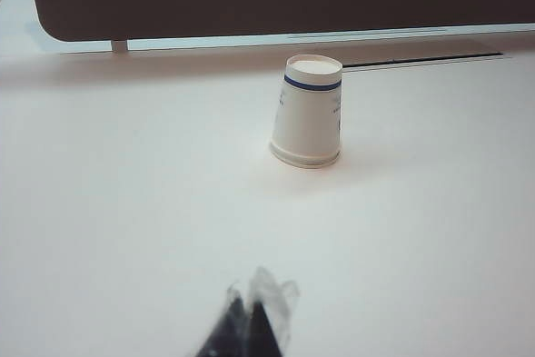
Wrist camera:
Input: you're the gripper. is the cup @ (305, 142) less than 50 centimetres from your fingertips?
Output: Yes
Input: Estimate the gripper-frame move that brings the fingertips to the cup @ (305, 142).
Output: Right by 2.6 centimetres, down by 11.3 centimetres, forward by 29.1 centimetres
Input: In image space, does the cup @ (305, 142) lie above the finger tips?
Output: Yes
